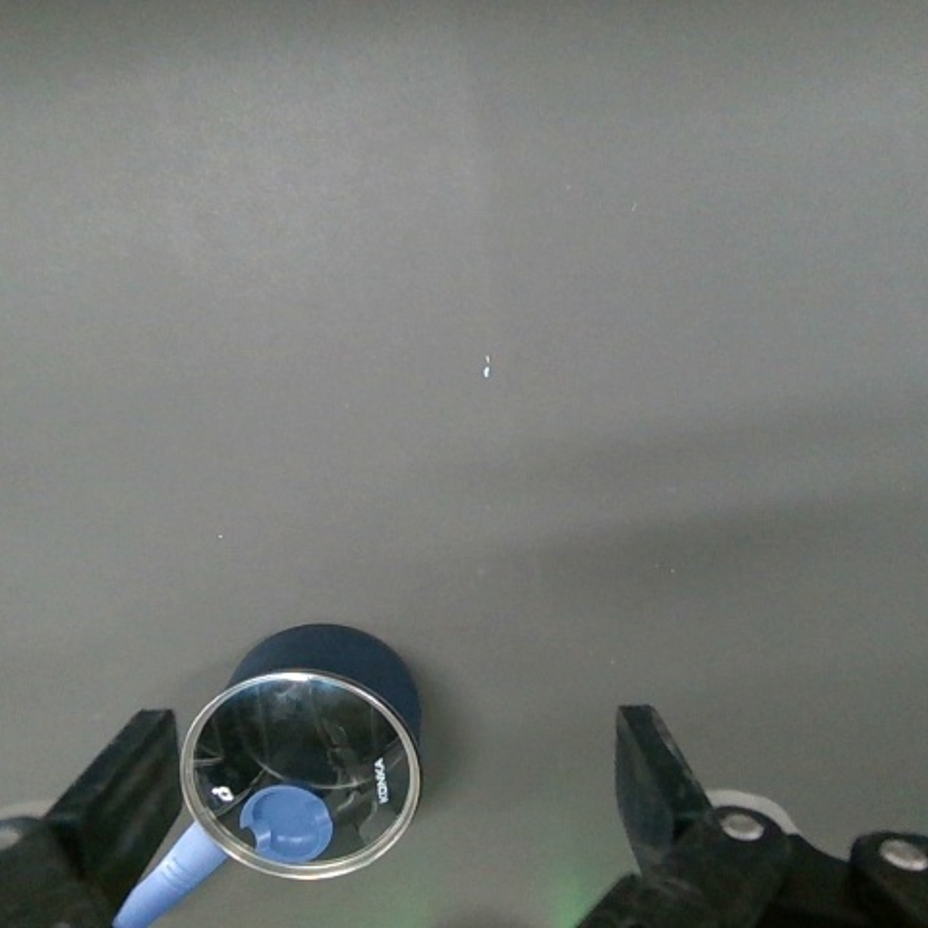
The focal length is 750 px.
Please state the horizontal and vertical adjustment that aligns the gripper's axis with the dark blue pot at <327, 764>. 7.5 centimeters left, 17.6 centimeters down.
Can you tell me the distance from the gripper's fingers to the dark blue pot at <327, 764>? 39.9 centimeters.
